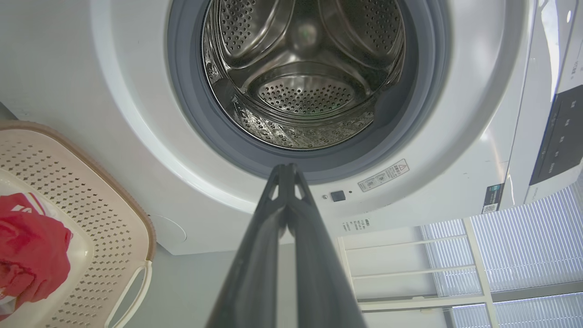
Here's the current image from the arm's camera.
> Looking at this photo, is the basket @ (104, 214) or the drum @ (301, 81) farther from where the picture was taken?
the drum
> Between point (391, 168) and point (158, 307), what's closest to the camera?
point (391, 168)
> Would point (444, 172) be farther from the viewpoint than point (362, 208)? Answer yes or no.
no
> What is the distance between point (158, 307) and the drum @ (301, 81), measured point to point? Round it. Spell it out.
twenty-eight inches
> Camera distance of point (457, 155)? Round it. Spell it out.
twelve inches
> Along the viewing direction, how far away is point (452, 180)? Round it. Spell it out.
thirteen inches
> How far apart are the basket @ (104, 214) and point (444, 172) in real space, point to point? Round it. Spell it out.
twenty-three inches
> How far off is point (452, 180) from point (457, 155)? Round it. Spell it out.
two inches
